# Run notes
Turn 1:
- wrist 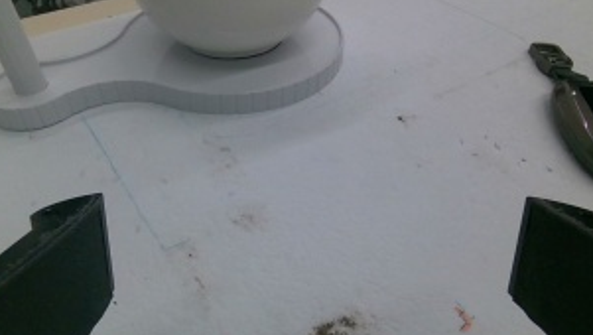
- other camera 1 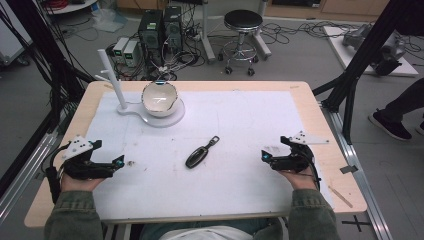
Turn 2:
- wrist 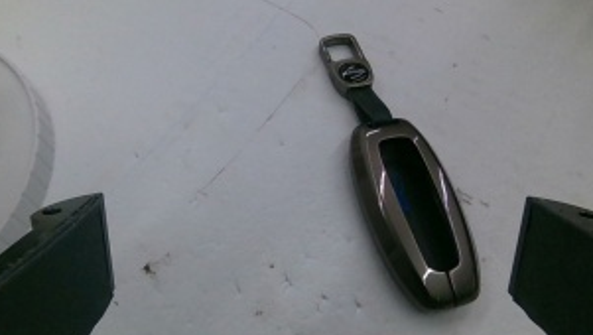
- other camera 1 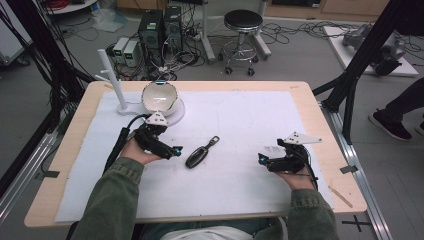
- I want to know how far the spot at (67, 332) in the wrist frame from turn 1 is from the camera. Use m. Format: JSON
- {"value_m": 0.071}
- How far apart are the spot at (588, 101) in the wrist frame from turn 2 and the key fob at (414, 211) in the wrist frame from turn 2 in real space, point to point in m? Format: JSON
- {"value_m": 0.134}
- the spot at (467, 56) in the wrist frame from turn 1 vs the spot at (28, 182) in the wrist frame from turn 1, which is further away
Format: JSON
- {"value": "spot at (467, 56) in the wrist frame from turn 1"}
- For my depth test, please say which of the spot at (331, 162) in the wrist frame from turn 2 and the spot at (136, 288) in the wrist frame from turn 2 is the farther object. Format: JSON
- {"value": "spot at (331, 162) in the wrist frame from turn 2"}
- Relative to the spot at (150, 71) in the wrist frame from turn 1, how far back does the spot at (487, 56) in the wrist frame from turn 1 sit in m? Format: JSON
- {"value_m": 0.064}
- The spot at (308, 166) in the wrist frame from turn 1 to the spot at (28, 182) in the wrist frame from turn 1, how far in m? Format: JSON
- {"value_m": 0.154}
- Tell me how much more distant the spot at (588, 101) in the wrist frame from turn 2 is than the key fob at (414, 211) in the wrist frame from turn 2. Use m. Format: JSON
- {"value_m": 0.061}
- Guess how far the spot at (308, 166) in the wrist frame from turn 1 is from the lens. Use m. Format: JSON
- {"value_m": 0.244}
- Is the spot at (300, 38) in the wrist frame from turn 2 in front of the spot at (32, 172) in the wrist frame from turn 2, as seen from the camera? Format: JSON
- {"value": false}
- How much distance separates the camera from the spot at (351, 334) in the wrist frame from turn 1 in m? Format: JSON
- {"value_m": 0.171}
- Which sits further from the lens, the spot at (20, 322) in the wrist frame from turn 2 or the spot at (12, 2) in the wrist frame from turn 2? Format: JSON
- {"value": "spot at (12, 2) in the wrist frame from turn 2"}
